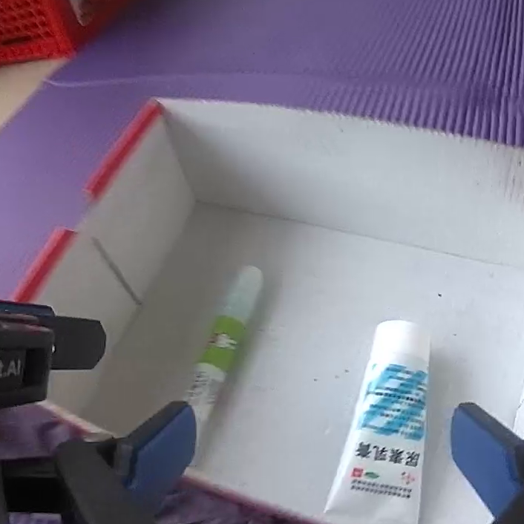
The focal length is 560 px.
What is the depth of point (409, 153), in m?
0.313
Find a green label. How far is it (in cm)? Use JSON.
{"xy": [228, 331], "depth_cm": 34.3}
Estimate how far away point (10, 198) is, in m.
0.512
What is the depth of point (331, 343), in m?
0.348
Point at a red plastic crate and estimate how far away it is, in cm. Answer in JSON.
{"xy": [47, 15], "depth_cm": 69.5}
